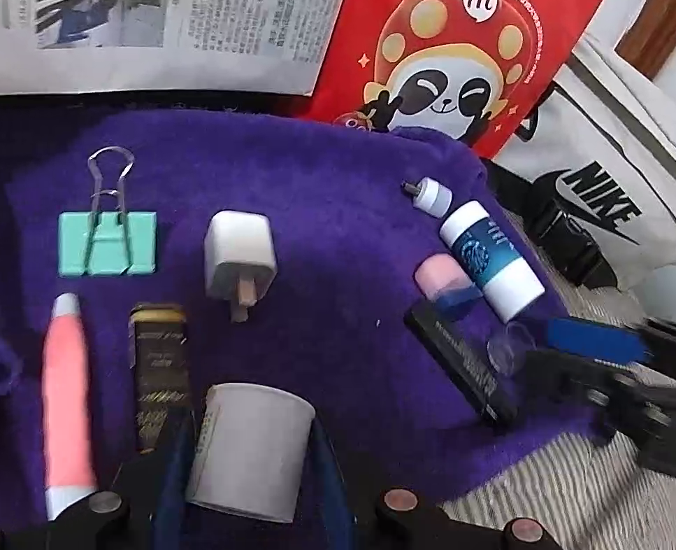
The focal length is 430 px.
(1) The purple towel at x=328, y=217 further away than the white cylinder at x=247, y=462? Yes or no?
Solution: yes
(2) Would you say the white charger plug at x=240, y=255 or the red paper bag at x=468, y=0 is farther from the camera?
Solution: Between the white charger plug at x=240, y=255 and the red paper bag at x=468, y=0, the one lying at greater depth is the red paper bag.
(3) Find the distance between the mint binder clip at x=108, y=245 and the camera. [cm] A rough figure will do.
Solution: The mint binder clip at x=108, y=245 sits 16 cm from the camera.
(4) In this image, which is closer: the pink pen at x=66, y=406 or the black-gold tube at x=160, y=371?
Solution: Of the pink pen at x=66, y=406 and the black-gold tube at x=160, y=371, the lower depth value goes to the pink pen.
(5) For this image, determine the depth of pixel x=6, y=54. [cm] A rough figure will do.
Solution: Pixel x=6, y=54 is at a depth of 11 cm.
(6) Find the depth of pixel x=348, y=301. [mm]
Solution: Along the camera's viewing axis, pixel x=348, y=301 is 218 mm out.
